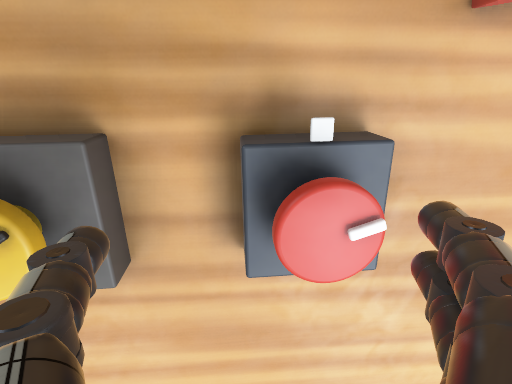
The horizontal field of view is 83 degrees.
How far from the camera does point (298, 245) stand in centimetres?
18.6

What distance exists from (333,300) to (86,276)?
265 millimetres

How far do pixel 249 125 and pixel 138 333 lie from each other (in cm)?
24.2

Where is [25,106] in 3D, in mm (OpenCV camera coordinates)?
(-175, -65, 219)

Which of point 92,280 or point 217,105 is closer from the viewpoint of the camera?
point 92,280

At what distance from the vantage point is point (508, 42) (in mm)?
231

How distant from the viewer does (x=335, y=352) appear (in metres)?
0.333

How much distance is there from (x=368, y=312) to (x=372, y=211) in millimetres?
186

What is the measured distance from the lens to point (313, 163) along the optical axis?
206 mm

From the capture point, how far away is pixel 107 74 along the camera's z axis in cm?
21.6

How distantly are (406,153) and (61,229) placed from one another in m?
0.287

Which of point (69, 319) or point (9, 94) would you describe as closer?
point (69, 319)

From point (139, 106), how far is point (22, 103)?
0.281 feet

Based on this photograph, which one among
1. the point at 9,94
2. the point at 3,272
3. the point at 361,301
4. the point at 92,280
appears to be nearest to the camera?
the point at 92,280

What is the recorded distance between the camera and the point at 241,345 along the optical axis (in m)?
0.318

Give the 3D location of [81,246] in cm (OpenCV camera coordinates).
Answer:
(-6.5, 2.0, 10.7)

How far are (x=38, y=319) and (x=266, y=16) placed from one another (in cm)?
22.1

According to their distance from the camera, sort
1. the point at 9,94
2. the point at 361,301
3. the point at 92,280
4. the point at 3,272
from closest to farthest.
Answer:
the point at 92,280
the point at 3,272
the point at 9,94
the point at 361,301

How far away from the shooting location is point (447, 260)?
0.289 feet

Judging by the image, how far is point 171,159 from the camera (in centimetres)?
24.2

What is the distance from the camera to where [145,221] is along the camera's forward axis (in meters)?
0.259

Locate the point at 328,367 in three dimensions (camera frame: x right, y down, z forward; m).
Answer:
(0.085, 0.206, 0.340)

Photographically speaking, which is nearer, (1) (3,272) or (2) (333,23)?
(1) (3,272)
